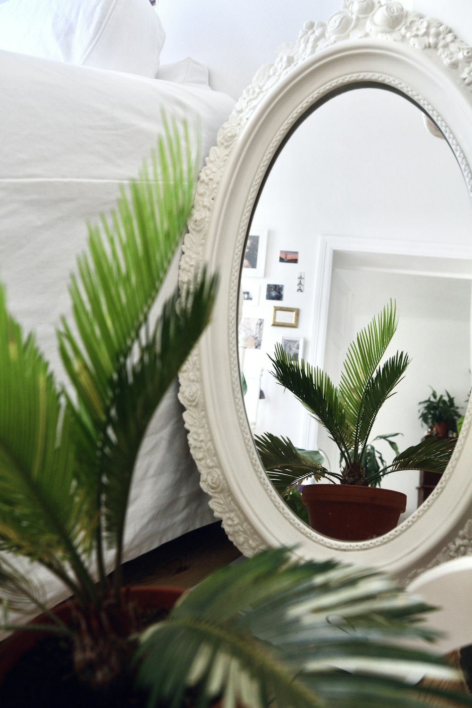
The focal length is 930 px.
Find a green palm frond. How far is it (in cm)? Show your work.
Position in the image: (126, 325)
Edge pixels: (101, 576), (165, 120)
Span in pixels = sqrt((165 - 101)^2 + (576 - 120)^2) = 460 px
Real span: about 40.0 cm
Depth = focal length * real span / span in pixels = 930 * 40.0 / 460 = 80.9 cm
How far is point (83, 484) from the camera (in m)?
0.811
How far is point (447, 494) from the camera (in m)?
1.138
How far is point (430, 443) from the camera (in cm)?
117.5
